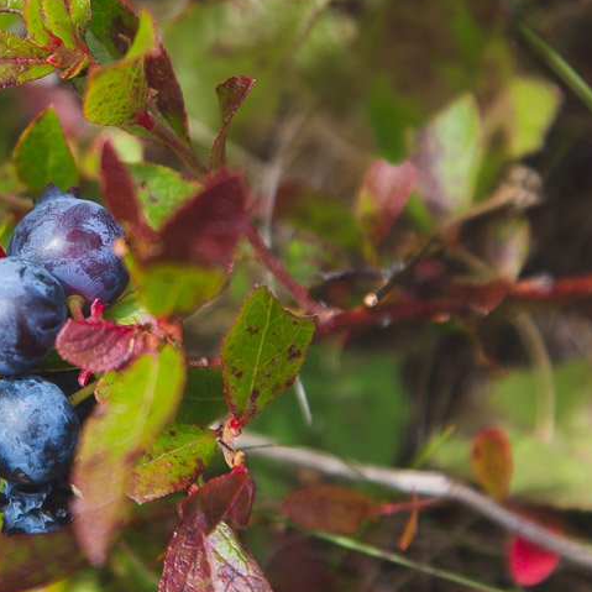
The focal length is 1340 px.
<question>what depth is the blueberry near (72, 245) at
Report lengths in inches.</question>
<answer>4.0 in.</answer>
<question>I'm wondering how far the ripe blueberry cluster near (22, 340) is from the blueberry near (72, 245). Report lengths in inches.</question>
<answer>0.3 in.</answer>
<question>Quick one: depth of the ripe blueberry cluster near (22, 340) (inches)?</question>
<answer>3.8 in.</answer>
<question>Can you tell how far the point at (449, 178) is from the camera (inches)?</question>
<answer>5.5 in.</answer>
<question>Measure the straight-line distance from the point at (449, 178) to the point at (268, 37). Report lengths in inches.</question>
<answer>1.0 in.</answer>
